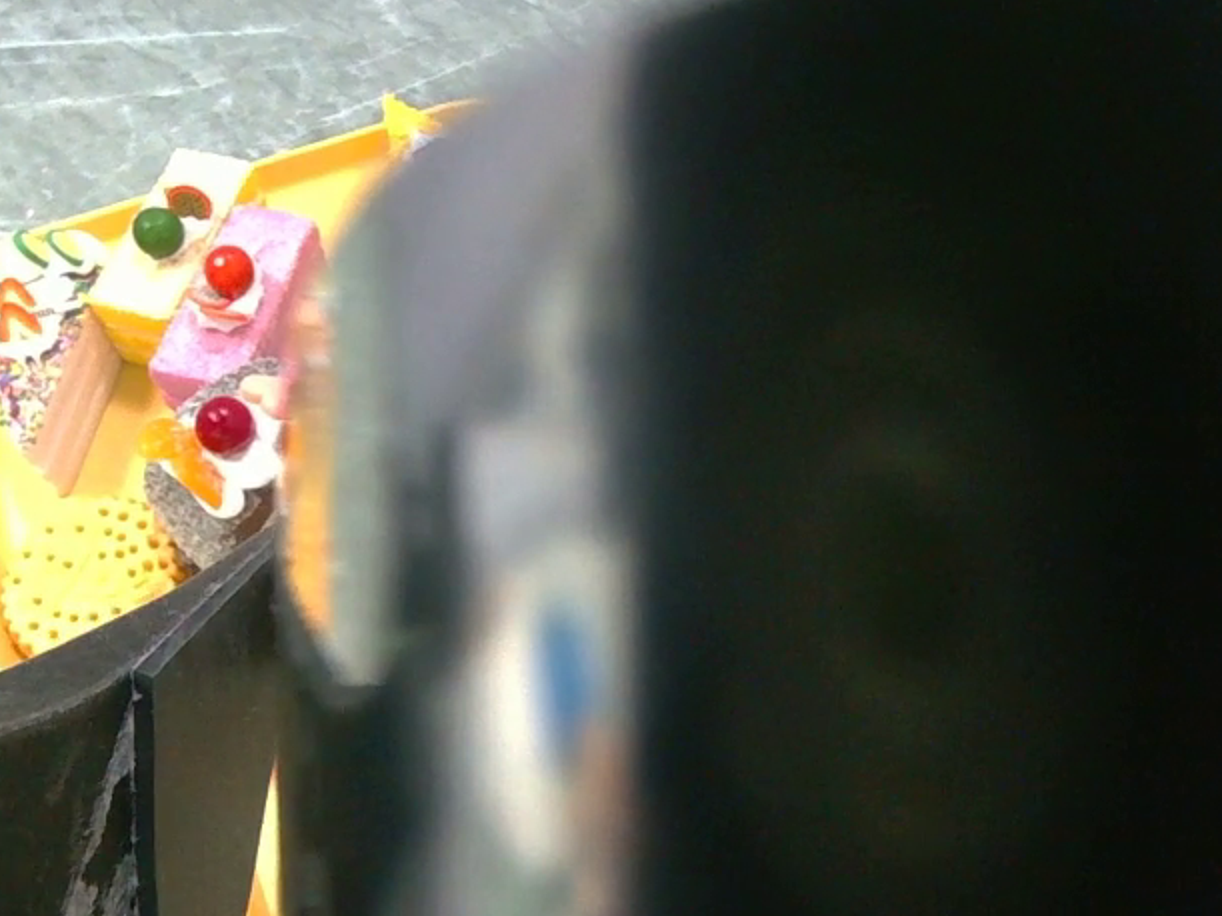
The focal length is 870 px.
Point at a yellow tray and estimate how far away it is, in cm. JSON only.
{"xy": [315, 181], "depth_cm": 31.7}
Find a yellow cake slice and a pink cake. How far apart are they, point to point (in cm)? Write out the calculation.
Yellow cake slice: at (155, 263), depth ≈ 25.4 cm
Pink cake: at (225, 327), depth ≈ 24.1 cm
Difference in the image plane ≈ 3.2 cm
Depth difference = 25.4 - 24.1 = 1.3 cm
Total distance = sqrt(difference in the image plane^2 + depth difference^2) = sqrt(3.2^2 + 1.3^2) = 3.5 cm
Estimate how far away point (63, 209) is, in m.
0.31
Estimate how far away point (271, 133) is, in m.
0.34
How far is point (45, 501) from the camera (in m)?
0.25
